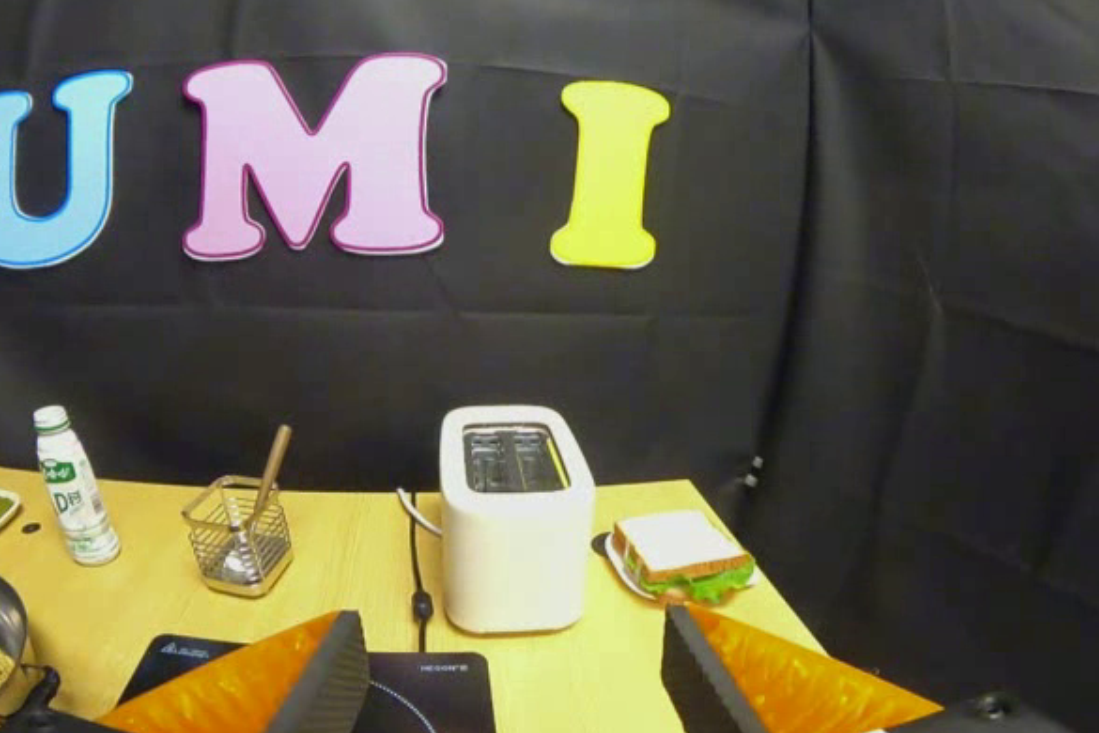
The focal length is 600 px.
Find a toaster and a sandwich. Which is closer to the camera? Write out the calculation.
Toaster: at (515, 515), depth ~ 45.0 cm
Sandwich: at (684, 553), depth ~ 53.4 cm
Compare the depths: 45.0 < 53.4
Answer: toaster
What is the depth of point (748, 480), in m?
1.059
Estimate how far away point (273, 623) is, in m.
0.482
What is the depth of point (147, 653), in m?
0.360
